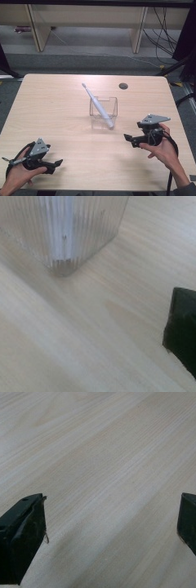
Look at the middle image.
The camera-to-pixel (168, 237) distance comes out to 25.7 cm.
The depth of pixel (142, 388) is 17.9 cm.
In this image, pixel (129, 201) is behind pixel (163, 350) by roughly 8.6 cm.
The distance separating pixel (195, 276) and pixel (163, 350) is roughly 7.8 cm.
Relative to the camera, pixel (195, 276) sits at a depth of 23.5 cm.
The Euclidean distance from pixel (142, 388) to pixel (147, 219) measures 16.5 cm.
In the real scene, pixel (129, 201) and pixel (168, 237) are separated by 6.2 cm, point to point.
